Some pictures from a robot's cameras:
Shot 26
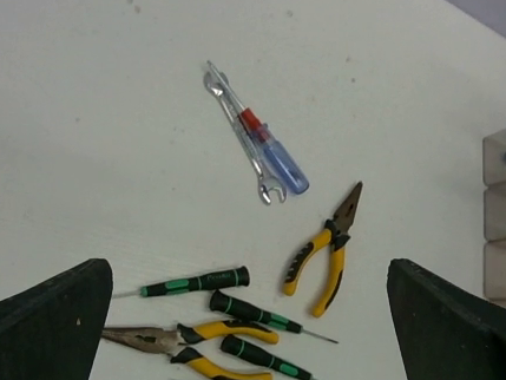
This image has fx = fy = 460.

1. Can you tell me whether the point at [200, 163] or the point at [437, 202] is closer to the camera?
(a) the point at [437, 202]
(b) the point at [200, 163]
b
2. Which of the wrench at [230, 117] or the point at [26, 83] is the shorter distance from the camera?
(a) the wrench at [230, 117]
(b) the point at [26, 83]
b
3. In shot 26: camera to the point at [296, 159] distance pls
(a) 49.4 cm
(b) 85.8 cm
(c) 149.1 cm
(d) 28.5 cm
a
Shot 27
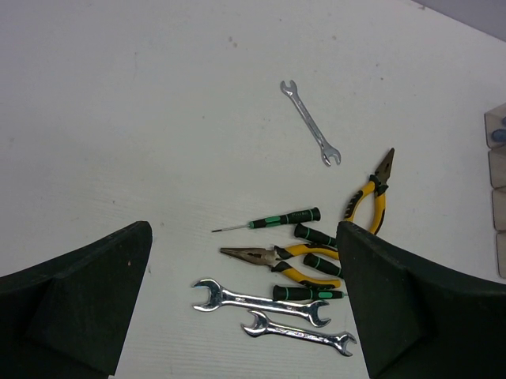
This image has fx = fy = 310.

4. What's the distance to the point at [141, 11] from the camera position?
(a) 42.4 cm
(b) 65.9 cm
a
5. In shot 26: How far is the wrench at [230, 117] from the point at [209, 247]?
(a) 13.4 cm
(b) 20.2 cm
a
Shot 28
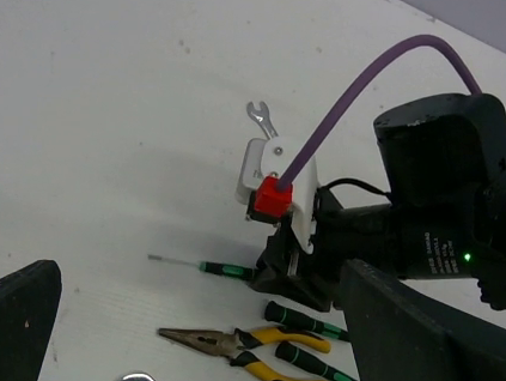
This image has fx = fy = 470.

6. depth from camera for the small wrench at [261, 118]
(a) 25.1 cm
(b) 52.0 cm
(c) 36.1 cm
b
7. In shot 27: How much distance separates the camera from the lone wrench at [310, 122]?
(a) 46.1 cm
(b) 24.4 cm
a
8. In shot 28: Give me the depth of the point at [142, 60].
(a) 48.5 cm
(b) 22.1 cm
a
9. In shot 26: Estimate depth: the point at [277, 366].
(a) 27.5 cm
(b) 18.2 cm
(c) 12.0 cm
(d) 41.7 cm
d
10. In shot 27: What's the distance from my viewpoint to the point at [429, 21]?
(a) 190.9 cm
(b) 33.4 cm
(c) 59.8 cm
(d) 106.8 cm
c
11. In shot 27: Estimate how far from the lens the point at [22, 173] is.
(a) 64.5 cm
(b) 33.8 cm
b
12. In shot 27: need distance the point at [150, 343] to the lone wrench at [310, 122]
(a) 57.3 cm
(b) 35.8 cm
b
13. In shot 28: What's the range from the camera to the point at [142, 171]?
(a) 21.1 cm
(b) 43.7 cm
b
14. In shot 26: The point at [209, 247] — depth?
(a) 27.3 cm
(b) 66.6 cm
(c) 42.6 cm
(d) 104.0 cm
c
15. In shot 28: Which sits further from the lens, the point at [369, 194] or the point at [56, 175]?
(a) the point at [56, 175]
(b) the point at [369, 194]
b
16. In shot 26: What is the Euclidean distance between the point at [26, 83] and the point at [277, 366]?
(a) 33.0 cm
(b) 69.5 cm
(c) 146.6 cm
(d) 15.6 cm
a
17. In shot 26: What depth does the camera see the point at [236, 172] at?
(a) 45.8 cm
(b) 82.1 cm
a
